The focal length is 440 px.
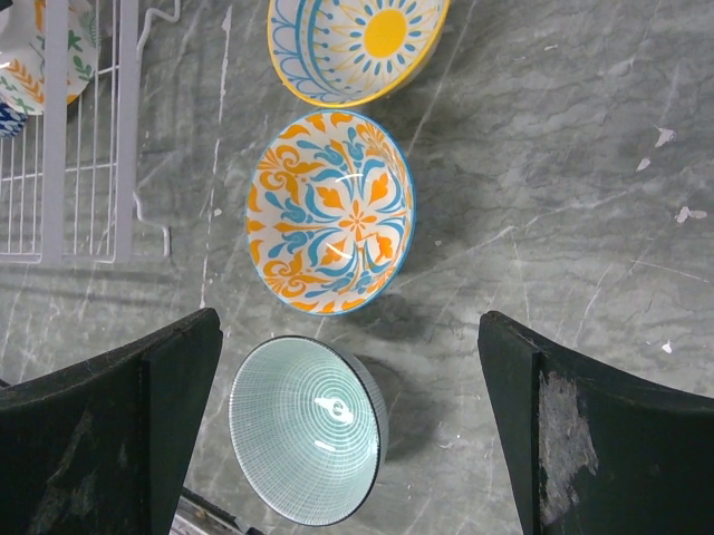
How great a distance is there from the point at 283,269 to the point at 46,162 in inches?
7.92

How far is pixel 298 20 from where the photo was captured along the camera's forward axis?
28.6cm

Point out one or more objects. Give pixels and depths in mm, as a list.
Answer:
- sun-patterned bowl (355, 40): 297 mm

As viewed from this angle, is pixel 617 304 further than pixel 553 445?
Yes

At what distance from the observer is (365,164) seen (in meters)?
0.288

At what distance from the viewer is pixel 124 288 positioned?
17.51 inches

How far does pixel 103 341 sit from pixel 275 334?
0.241 meters

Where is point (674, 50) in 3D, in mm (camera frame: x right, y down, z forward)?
(156, -108, 219)

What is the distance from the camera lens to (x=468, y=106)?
27.0cm

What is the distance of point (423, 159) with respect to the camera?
28.5 cm

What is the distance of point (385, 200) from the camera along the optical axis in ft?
0.940

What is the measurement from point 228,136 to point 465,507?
1.089 ft

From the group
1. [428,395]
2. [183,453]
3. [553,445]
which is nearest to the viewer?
[553,445]

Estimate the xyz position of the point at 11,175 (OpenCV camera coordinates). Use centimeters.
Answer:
(-45.3, -11.4, 55.6)

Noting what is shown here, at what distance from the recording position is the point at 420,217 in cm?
28.6

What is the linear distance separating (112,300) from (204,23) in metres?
0.288

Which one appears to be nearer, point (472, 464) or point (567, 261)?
point (567, 261)

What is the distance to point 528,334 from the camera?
116 mm
